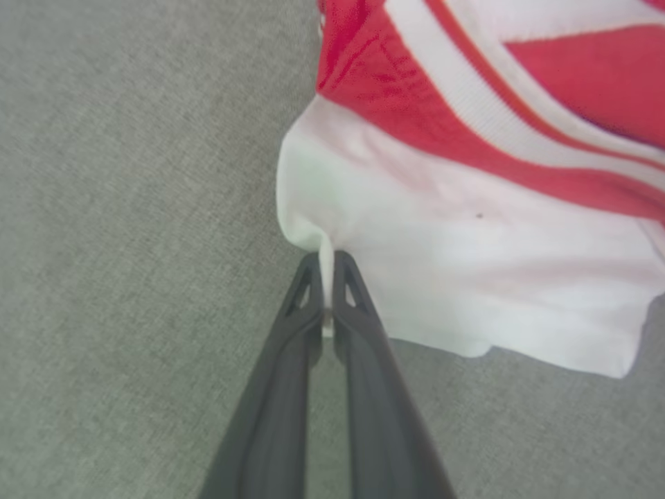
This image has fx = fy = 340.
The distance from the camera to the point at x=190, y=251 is 122 mm.
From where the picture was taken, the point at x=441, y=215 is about 109 mm away.
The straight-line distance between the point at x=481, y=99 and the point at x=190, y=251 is 104 mm.
